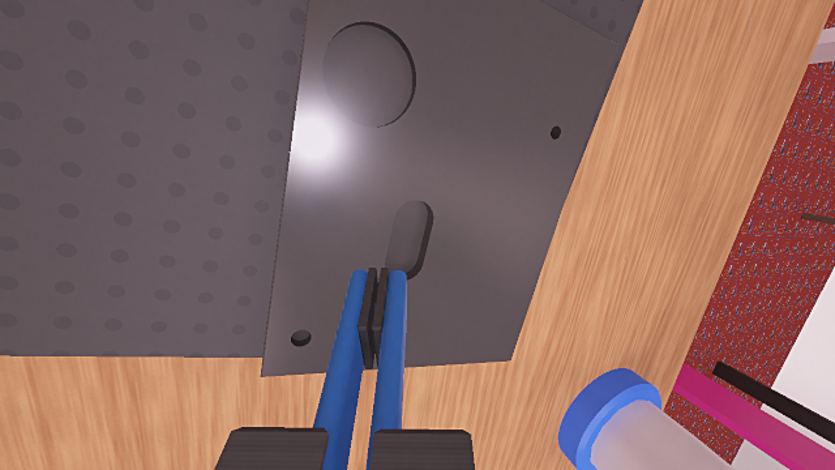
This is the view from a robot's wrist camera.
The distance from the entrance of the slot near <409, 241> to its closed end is 0.7 cm.
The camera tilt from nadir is 28 degrees.
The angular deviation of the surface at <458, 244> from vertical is 90 degrees.
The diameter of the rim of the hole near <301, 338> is 0.8 cm.
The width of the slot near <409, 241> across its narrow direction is 1.8 cm.
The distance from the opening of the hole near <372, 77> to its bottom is 0.4 cm.
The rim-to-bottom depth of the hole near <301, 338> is 0.4 cm.
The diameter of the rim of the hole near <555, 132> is 0.6 cm.
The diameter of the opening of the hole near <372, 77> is 3.4 cm.
